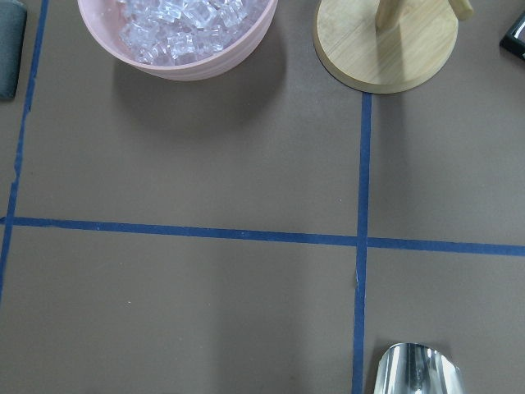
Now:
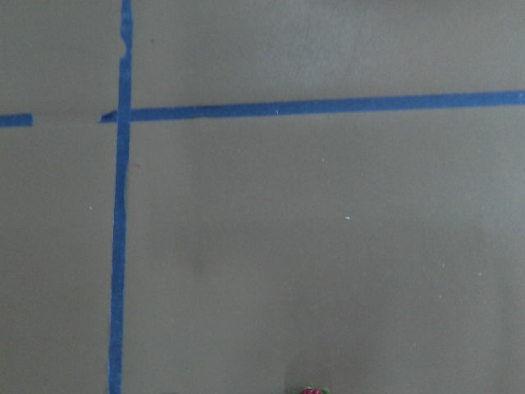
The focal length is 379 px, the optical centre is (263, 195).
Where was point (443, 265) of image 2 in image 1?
[182, 338]
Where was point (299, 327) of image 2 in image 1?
[93, 368]
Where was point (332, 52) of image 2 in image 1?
[136, 192]
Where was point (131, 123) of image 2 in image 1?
[13, 226]
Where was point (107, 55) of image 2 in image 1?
[4, 180]
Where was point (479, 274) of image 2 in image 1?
[202, 346]
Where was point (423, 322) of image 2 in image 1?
[165, 373]
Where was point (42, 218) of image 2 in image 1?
out of view
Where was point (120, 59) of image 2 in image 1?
[12, 183]
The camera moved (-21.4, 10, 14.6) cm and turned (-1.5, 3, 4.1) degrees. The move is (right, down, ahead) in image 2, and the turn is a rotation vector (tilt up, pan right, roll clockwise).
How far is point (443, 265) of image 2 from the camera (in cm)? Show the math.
Same point in image 1: (182, 338)
Lens distortion: small
Corrected for the turn = (182, 338) rotated by (1.5, -3, -4.1) degrees = (172, 335)
Disparity in x = 172 - 443 = -271 px
Pixels from centre = 172 - 263 = -91 px
Depth = (focal length * move right - pixels from centre * move ahead) / disparity = (379 * (-21.4) - (-91) * 14.6) / (-271) = (-8110.6 - (-1328.6)) / (-271) = -6782 / (-271) = 25.0 cm
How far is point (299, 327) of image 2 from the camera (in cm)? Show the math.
Same point in image 1: (93, 368)
Lens distortion: small
Corrected for the turn = (93, 368) rotated by (1.5, -3, -4.1) degrees = (84, 373)
Disparity in x = 84 - 299 = -215 px
Pixels from centre = 84 - 263 = -179 px
Depth = (focal length * move right - pixels from centre * move ahead) / disparity = (379 * (-21.4) - (-179) * 14.6) / (-215) = (-8110.6 - (-2613.4)) / (-215) = -5497.2 / (-215) = 25.6 cm
